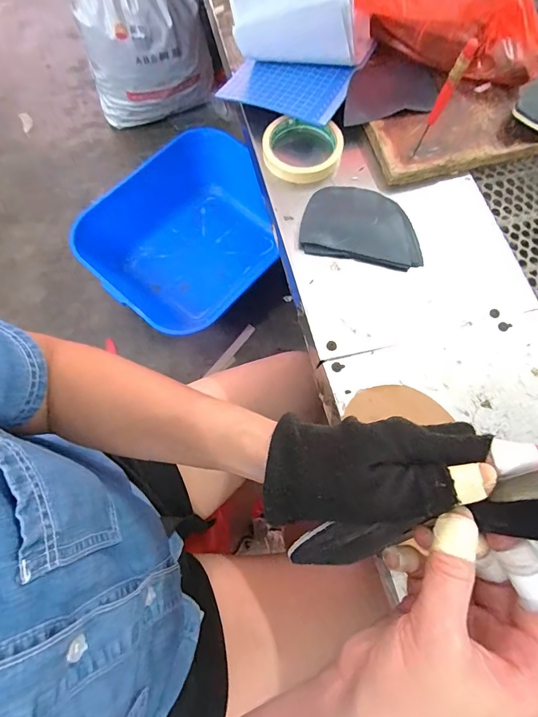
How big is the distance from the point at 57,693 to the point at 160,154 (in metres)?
1.27

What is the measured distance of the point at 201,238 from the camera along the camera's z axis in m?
1.26

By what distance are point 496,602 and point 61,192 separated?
1550 mm

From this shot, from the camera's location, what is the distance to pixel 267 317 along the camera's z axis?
1139 millimetres

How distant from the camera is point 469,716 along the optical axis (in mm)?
151

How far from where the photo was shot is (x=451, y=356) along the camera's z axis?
36.6 centimetres

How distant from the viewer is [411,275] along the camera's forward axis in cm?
39.8

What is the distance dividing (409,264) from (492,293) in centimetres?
9.3

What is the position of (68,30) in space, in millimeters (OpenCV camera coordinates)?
(-886, -1452, 1652)

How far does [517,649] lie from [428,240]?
363 millimetres

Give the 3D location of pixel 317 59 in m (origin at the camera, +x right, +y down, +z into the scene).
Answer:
(0.059, -0.362, 0.452)

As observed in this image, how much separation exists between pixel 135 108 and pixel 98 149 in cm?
20.4

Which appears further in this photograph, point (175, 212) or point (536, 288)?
point (175, 212)

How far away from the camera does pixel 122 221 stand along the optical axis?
116.0 centimetres

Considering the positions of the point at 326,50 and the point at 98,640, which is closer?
the point at 98,640

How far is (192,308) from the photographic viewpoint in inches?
47.31

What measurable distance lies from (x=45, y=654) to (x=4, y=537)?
56 millimetres

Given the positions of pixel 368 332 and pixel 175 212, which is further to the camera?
pixel 175 212

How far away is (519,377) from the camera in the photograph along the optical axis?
14.09 inches

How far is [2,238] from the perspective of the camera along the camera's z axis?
4.128 ft

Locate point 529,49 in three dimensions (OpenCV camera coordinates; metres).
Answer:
(0.292, -0.348, 0.420)

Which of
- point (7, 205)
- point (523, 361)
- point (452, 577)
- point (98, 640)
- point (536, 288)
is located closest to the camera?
point (452, 577)

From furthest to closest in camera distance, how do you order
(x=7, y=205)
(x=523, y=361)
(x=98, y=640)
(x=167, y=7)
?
(x=7, y=205) > (x=167, y=7) > (x=523, y=361) > (x=98, y=640)
